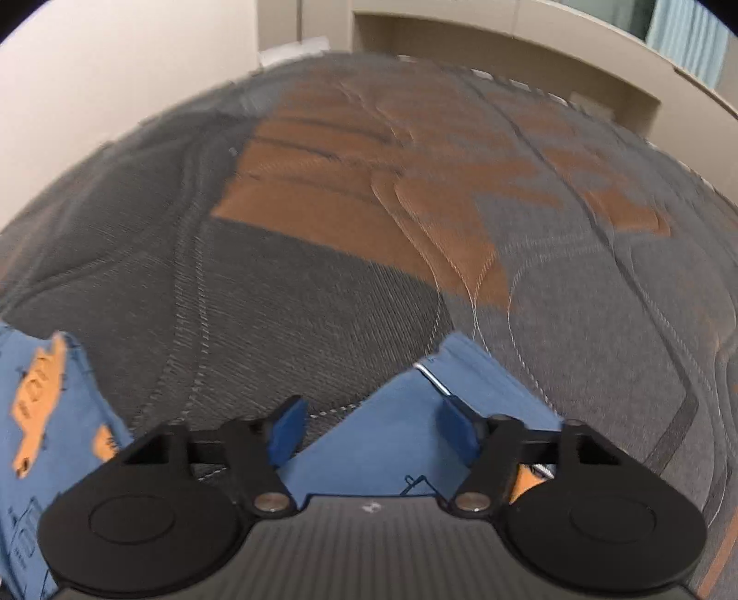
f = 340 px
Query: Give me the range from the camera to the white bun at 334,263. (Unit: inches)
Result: Can't see any white bun
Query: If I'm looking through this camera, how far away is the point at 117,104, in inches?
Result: 34.5 inches
